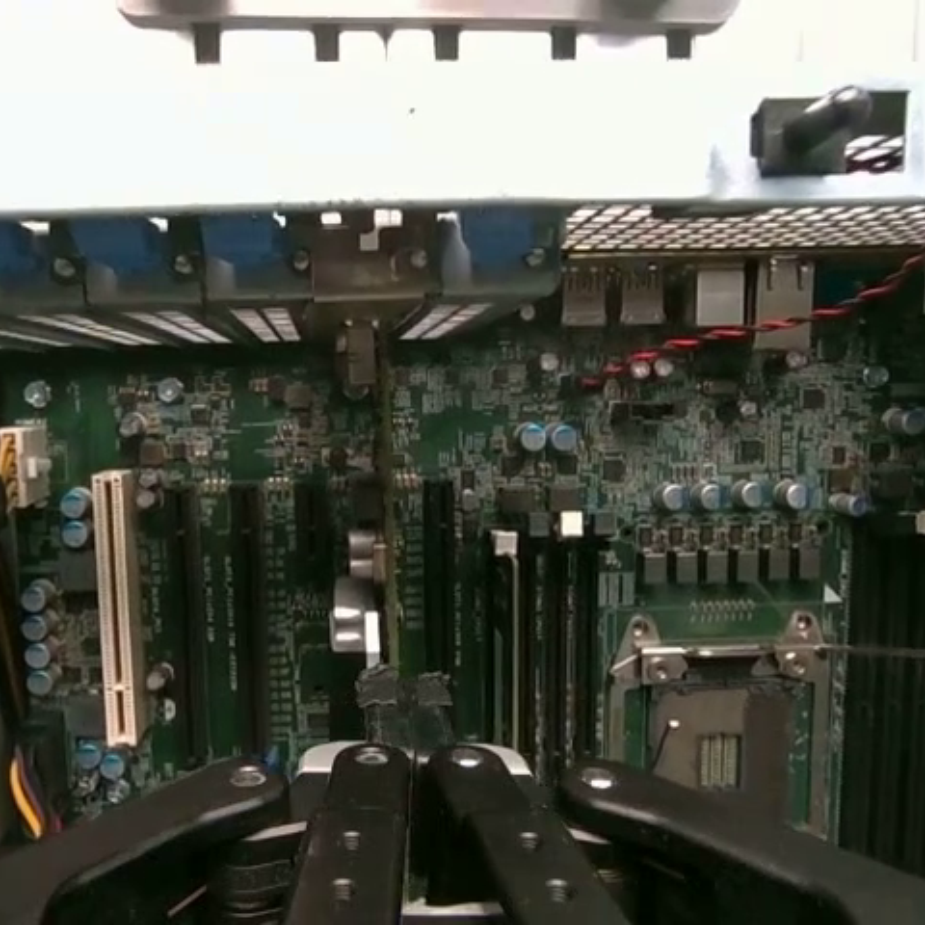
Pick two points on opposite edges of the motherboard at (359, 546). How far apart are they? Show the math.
Real span ≈ 27.6 cm
Edges: (15, 537), (851, 561)
Span in pixels = √((851 - 15)² + (561 - 537)²) = 836 px
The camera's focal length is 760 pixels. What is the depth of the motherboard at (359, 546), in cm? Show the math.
Distance from the camera = focal length · real span / span in pixels = 760 · 27.6 / 836 = 25.1 cm
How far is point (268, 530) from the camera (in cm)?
24.5
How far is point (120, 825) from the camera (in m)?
0.090
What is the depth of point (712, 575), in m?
0.244
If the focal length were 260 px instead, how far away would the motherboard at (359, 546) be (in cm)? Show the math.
Distance from the camera = focal length · real span / span in pixels = 260 · 27.6 / 836 = 8.6 cm
